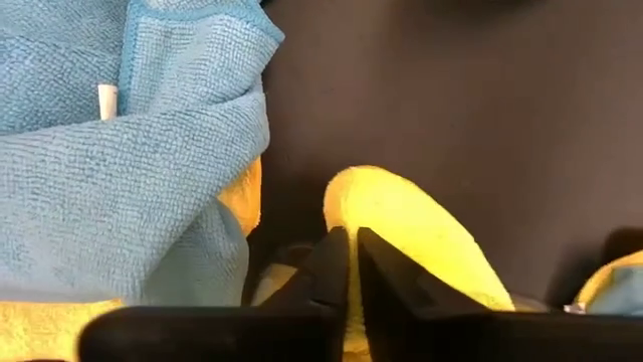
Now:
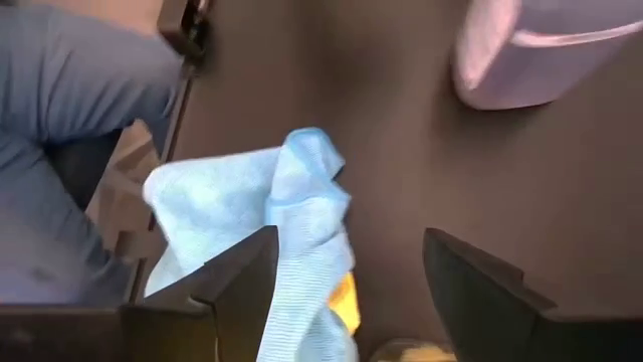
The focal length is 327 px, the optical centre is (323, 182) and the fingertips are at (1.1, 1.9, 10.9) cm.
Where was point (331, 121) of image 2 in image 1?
out of view
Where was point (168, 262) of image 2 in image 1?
out of view
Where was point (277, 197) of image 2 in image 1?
[155, 3]
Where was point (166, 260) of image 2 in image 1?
out of view
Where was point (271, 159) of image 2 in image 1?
out of view
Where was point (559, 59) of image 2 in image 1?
out of view
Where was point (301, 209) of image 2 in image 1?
[199, 33]
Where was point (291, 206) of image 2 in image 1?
[180, 25]
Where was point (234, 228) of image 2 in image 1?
[55, 38]
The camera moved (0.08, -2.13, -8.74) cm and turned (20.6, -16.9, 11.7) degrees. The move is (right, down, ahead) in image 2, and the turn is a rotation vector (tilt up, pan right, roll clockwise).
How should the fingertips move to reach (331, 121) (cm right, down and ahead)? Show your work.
In image 1: out of view, so can't triangulate
Depth ~ 31.7 cm
Right of the camera = (x - centre x) * depth / focal length = (331 - 323) * 31.7 / 327 = 0.8 cm
Down from the camera = (y - centre y) * depth / focal length = (121 - 182) * 31.7 / 327 = -5.9 cm
From the fingertips = (right, down, depth) - fingertips = (0.8, -5.9, 31.7) - (1.1, 1.9, 10.9) = (-0.3, -7.8, 20.8) cm
Between the fingers? no
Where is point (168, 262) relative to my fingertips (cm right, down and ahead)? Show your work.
In image 1: out of view, so can't triangulate
Depth ~ 27.0 cm
Right of the camera = (x - centre x) * depth / focal length = (168 - 323) * 27.0 / 327 = -12.8 cm
Down from the camera = (y - centre y) * depth / focal length = (262 - 182) * 27.0 / 327 = 6.6 cm
From the fingertips = (right, down, depth) - fingertips = (-12.8, 6.6, 27.0) - (1.1, 1.9, 10.9) = (-13.9, 4.7, 16.1) cm
Between the fingers? no
